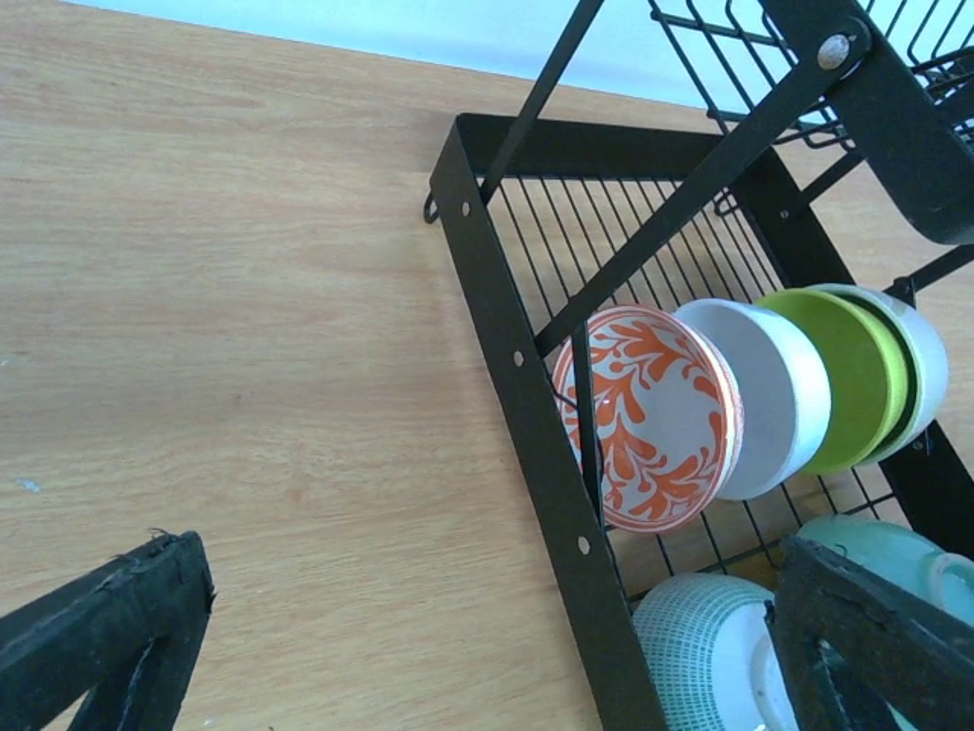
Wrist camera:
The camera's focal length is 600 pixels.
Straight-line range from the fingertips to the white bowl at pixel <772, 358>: 24.5 centimetres.
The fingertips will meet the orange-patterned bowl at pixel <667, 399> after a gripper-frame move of 9.9 centimetres right, 9.3 centimetres down and 22.0 centimetres forward.
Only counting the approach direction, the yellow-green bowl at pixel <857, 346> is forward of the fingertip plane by 23.0 centimetres.
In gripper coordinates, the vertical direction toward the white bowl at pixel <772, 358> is down.
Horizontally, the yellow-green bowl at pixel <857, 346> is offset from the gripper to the right.
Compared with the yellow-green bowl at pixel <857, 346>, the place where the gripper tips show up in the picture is lower.
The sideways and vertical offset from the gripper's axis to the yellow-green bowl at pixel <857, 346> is 20.3 centimetres right and 6.3 centimetres down.
